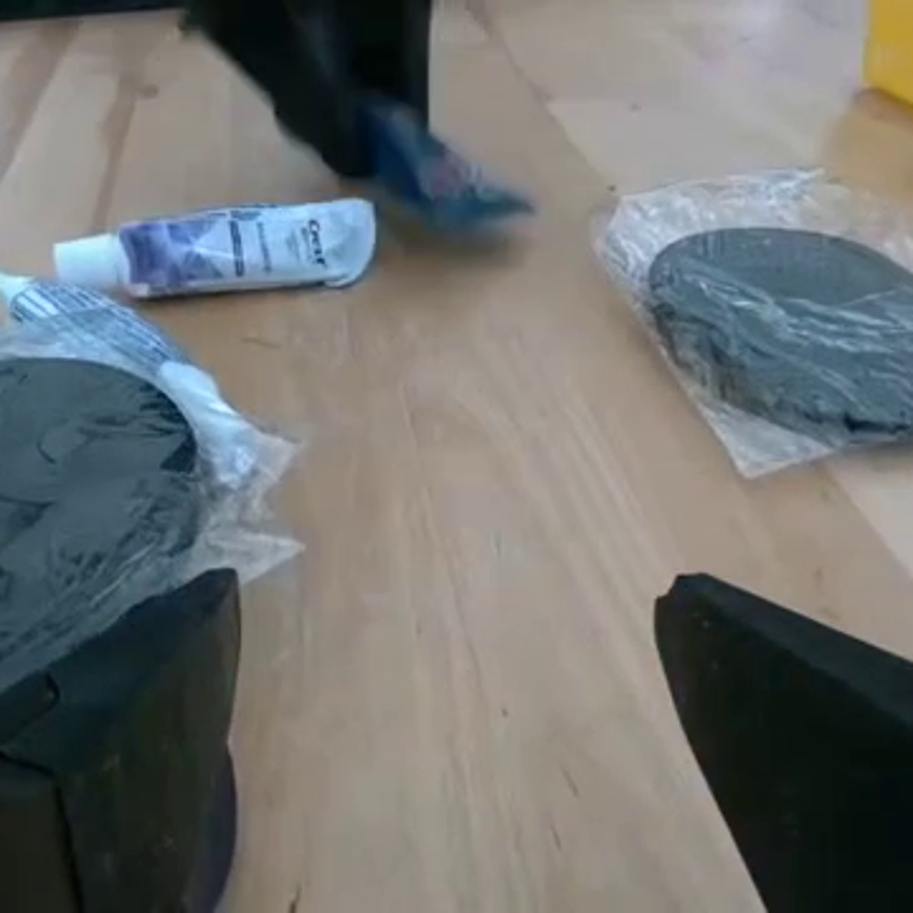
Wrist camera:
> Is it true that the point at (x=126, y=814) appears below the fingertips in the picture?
Yes.
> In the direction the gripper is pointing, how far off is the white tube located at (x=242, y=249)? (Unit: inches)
6.4 inches.
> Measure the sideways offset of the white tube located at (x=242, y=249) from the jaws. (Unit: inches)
Left 1.9 inches.
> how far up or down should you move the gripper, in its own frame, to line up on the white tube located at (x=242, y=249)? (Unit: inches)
Up 1.1 inches.
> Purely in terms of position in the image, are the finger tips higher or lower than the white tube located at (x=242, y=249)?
Lower.
